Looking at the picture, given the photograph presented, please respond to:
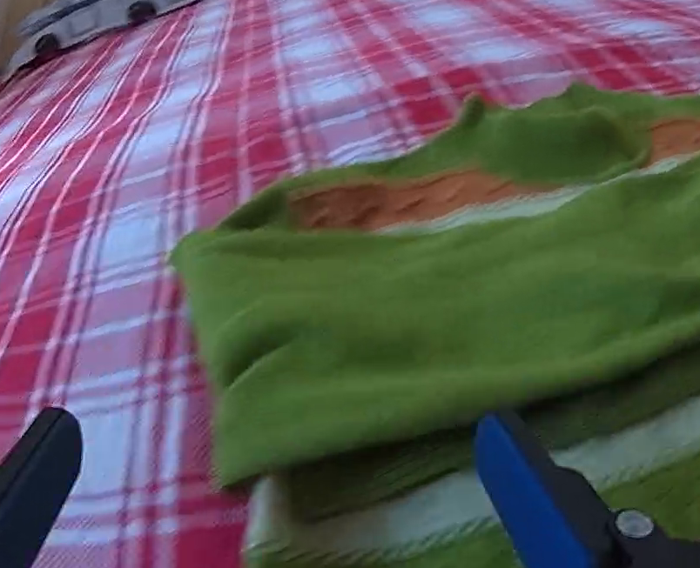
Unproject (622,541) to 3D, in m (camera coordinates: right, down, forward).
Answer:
(0.045, 0.040, 0.070)

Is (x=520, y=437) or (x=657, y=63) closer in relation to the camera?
(x=520, y=437)

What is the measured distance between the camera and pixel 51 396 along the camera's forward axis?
0.234 metres

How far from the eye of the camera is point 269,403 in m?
0.183

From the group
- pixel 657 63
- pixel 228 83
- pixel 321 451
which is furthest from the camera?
pixel 228 83

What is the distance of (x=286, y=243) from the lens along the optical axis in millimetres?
251

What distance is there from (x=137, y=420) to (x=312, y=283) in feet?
0.322

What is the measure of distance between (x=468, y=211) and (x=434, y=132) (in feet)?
0.358

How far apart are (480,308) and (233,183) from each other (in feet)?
0.698

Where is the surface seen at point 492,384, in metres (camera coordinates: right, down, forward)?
(0.047, 0.033, 0.170)

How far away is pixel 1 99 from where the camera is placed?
945mm

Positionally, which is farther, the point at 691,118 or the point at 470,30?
the point at 470,30

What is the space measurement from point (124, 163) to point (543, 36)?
41.9cm

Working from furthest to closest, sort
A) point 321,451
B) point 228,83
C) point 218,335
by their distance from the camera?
point 228,83 > point 218,335 > point 321,451

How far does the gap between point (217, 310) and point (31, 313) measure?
0.154 m

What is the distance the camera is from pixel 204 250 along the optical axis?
265 mm

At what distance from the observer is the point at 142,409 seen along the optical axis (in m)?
0.220

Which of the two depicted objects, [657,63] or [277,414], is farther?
[657,63]

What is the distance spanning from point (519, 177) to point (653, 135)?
106 millimetres

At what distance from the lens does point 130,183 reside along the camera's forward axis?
393 millimetres

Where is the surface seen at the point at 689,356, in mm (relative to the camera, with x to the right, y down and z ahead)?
(126, 27, 166)

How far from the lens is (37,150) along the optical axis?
551 mm

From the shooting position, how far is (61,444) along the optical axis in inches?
3.70
